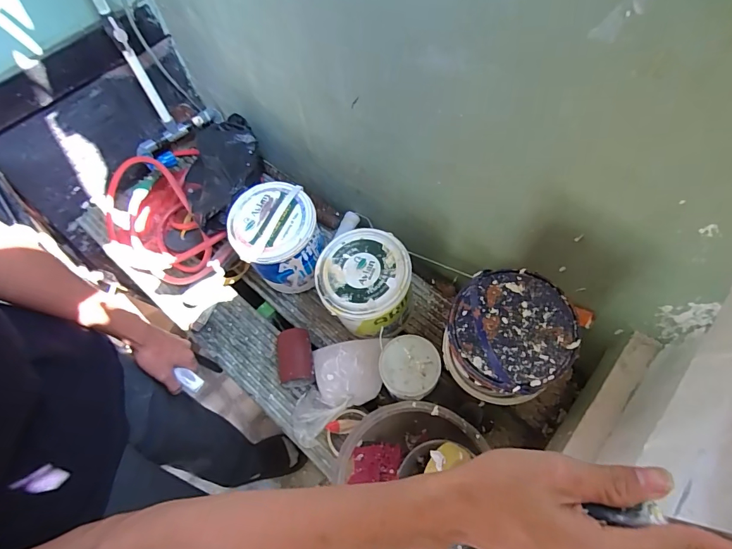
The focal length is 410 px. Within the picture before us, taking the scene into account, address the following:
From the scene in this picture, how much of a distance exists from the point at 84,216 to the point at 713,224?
1.281 metres

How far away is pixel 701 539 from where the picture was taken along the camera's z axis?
0.679 feet

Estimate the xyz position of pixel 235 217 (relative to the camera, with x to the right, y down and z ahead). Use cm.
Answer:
(-26.4, -11.5, 81.6)

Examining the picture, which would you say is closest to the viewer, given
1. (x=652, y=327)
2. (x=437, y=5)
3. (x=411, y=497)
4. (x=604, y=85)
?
(x=411, y=497)

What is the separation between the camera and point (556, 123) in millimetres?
445

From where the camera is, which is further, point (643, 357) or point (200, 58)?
point (200, 58)

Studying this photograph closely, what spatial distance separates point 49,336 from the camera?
46.4 centimetres

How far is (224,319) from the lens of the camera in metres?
0.934

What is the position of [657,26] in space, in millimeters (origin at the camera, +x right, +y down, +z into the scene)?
(232, -197, 323)

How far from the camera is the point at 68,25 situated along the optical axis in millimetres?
801

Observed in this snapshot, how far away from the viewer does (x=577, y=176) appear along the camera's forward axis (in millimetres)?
478

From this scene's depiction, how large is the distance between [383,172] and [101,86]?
69.1 centimetres

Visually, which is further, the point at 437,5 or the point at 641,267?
the point at 641,267

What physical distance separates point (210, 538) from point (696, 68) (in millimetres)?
508

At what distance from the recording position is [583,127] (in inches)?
16.79

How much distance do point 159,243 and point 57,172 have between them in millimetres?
282

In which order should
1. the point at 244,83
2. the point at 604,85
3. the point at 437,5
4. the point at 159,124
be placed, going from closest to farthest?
the point at 604,85 → the point at 437,5 → the point at 244,83 → the point at 159,124

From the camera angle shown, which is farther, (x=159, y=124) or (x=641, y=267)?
(x=159, y=124)

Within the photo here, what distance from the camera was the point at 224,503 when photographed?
0.293 metres

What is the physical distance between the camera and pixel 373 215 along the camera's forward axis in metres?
0.928

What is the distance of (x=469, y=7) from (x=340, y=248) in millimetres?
447

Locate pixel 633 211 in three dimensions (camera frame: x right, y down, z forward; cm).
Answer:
(30.2, -7.1, 45.8)

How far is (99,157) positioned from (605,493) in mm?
1200
